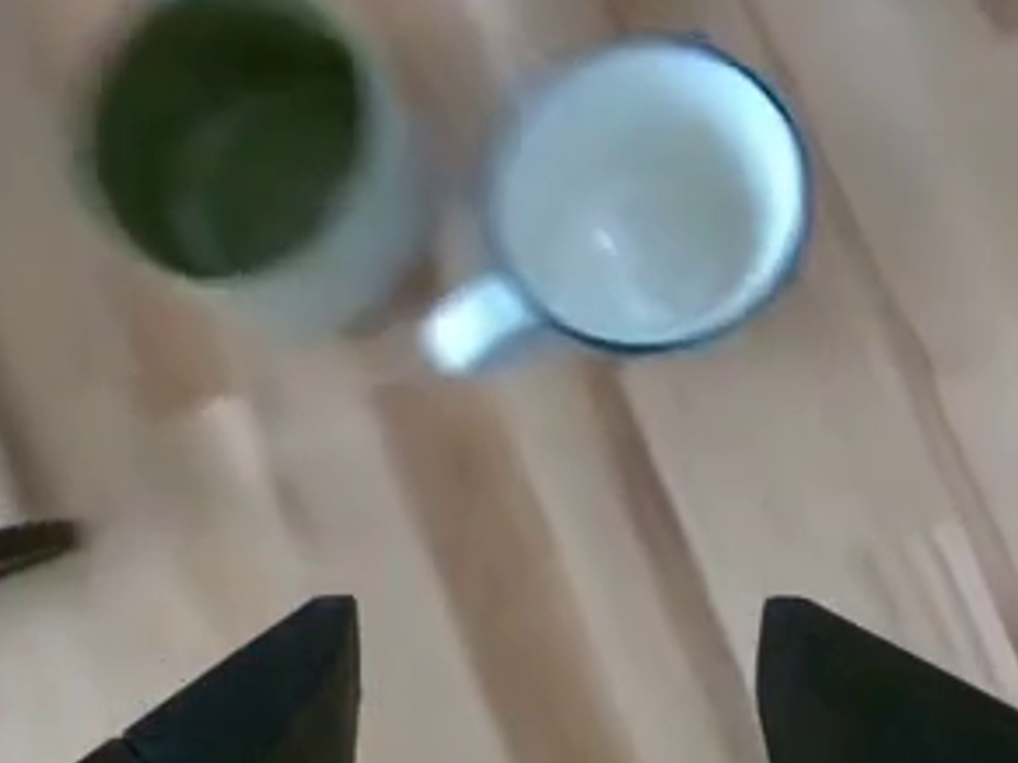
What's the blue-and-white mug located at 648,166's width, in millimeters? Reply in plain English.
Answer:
Side to side, the width of the blue-and-white mug located at 648,166 is about 86 millimeters.
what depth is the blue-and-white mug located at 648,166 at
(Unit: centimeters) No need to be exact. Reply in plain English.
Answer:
The blue-and-white mug located at 648,166 appears at a camera distance of 32 centimeters.
